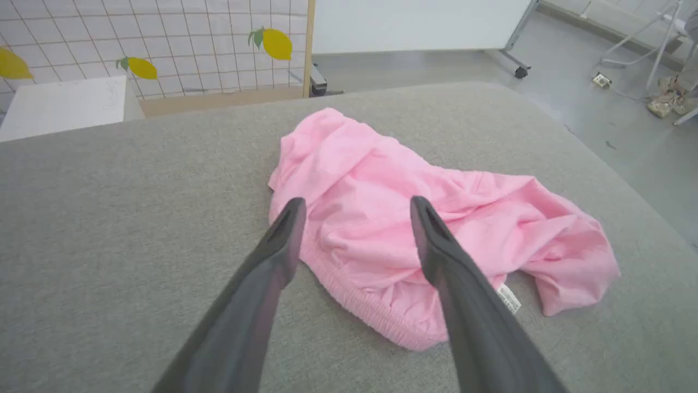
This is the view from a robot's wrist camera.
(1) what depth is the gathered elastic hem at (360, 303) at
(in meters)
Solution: 0.169 m.
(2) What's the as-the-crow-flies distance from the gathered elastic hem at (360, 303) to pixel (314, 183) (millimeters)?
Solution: 91 mm.
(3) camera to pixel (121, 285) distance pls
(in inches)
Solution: 6.5 in.
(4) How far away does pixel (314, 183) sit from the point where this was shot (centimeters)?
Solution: 20.2 cm.
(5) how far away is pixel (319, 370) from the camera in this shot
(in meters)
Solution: 0.158 m.
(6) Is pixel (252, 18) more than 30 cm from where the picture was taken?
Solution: Yes.
